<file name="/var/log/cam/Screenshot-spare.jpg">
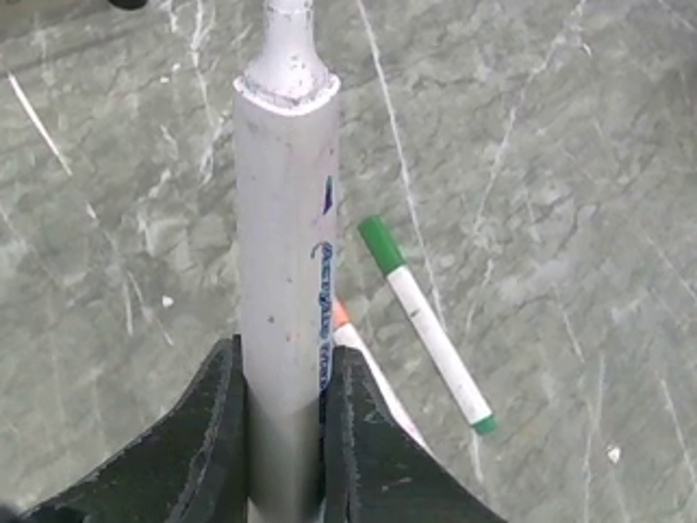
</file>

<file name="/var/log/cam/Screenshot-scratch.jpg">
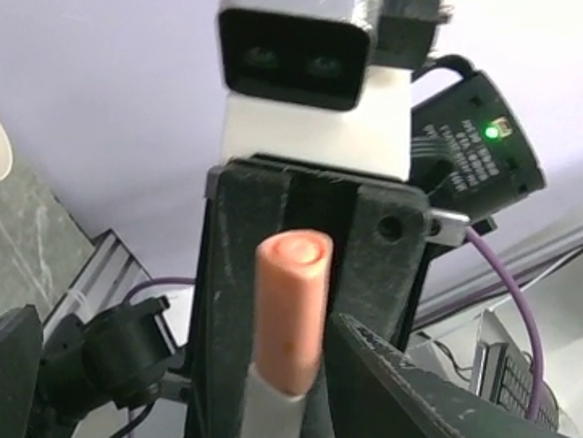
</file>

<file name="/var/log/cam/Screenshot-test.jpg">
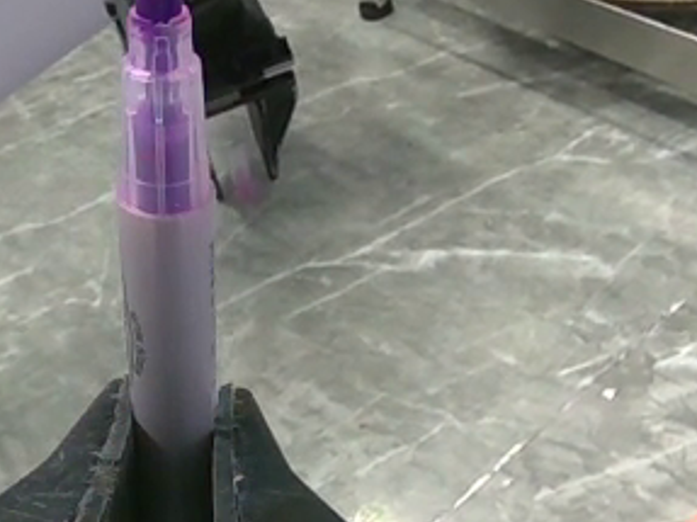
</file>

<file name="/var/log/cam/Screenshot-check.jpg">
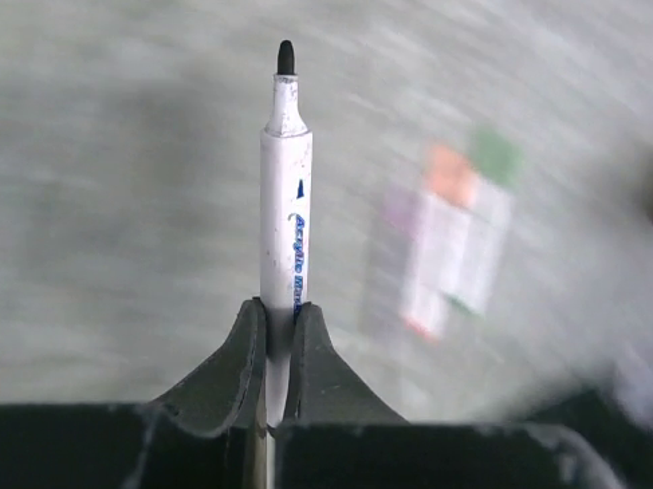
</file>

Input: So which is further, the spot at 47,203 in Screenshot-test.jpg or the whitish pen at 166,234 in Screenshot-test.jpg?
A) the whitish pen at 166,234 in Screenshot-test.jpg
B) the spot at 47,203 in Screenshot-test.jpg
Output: B
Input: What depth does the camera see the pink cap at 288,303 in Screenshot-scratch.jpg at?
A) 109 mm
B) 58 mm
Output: A
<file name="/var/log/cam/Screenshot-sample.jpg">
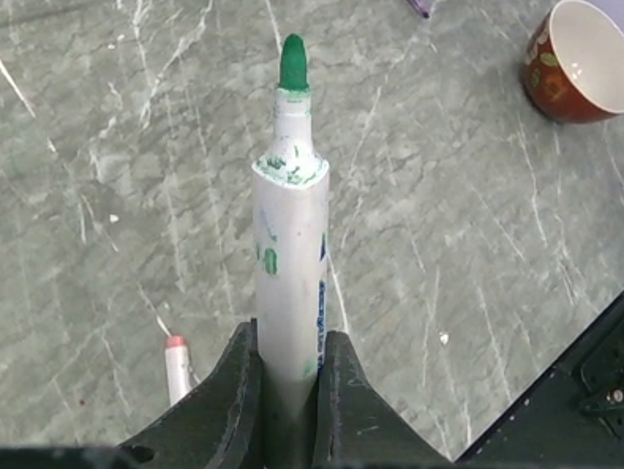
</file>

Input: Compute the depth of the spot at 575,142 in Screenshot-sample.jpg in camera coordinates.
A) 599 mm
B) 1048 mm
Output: A
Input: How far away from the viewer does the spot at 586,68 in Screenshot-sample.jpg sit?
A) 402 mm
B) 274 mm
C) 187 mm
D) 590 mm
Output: D
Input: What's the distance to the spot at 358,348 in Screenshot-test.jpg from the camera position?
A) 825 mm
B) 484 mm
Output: B
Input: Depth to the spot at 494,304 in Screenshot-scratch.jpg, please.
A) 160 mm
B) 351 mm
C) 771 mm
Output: C
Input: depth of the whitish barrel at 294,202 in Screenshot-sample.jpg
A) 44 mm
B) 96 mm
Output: B
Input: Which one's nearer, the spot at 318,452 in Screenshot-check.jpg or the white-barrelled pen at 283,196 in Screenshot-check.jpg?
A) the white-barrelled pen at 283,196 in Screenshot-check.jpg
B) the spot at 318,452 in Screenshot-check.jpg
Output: B
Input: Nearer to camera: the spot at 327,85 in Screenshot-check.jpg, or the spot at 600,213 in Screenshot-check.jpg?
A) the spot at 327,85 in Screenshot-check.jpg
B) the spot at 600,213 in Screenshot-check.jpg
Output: A
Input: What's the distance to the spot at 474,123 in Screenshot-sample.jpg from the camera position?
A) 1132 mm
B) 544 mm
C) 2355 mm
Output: B
